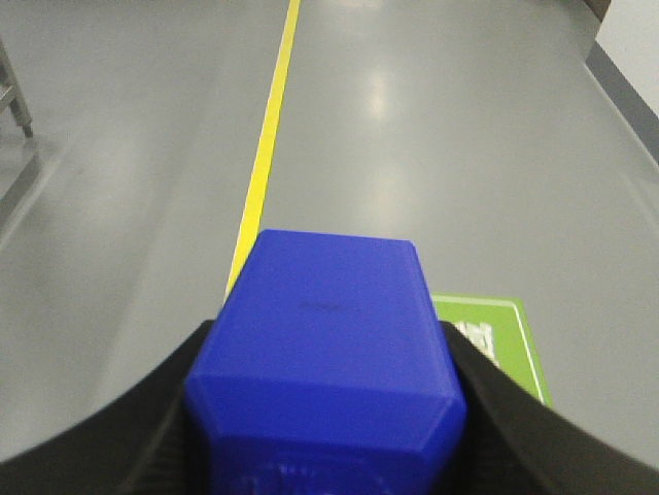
From the camera's viewpoint, is the spot at pixel 479,264 closer in than the block near 324,352? Return a boolean.
false
Tell me the distance from the viewpoint to the spot at pixel 228,404. Roughly is fine.
The spot at pixel 228,404 sits about 0.08 metres away.
How much distance separates the camera from the spot at pixel 283,450? Roughly is fine.
The spot at pixel 283,450 sits about 0.08 metres away.
Say the depth of the spot at pixel 635,146. Roughly is fine.
Estimated at 2.04 metres.
From where this photo was taken, how far away is the spot at pixel 589,281? Roughly is fine.
I'd estimate 1.50 metres.
Give me the range from the camera to the spot at pixel 82,460. Roughly is fine.
I'd say 0.07 metres.
